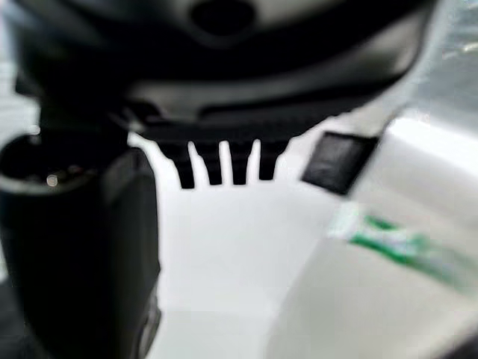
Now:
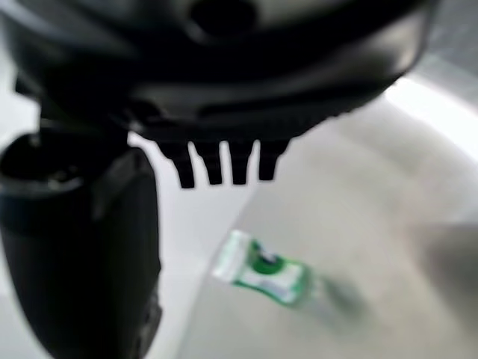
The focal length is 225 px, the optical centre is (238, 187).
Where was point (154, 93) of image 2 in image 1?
on the gripper
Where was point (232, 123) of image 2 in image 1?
on the gripper
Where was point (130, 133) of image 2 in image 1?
on the gripper
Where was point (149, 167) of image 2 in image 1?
on the gripper
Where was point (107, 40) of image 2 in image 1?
on the gripper
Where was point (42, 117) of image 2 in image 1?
on the gripper
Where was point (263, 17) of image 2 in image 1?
on the gripper
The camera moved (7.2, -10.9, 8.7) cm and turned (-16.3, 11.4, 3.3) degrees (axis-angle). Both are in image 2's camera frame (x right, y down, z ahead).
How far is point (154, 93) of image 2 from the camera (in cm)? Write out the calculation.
In image 1: it moves with the camera, so can't triangulate
Estimated depth ~ 5.2 cm
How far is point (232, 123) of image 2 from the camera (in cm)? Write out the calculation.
In image 1: it moves with the camera, so can't triangulate
Estimated depth ~ 6.3 cm
